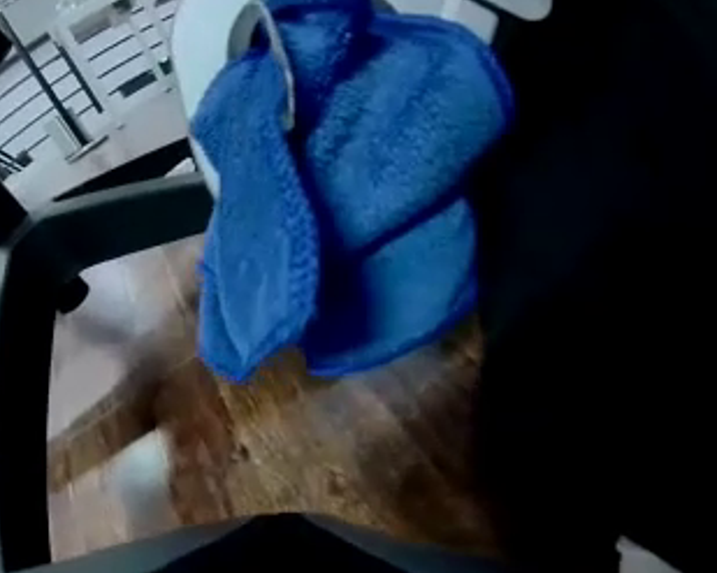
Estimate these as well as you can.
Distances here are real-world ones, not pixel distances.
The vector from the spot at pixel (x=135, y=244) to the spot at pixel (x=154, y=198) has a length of 4.5 centimetres.
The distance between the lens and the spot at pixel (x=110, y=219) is 23.0 centimetres.
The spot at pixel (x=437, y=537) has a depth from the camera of 16.1 centimetres.
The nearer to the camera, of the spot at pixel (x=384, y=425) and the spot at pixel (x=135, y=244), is the spot at pixel (x=384, y=425).
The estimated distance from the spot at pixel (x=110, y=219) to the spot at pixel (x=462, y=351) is 28.1 centimetres.
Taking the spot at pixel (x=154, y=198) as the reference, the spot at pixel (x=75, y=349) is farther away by 9.7 centimetres.
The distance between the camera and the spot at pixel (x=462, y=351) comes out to 24.5 centimetres.
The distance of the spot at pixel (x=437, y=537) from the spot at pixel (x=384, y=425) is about 7.4 centimetres.
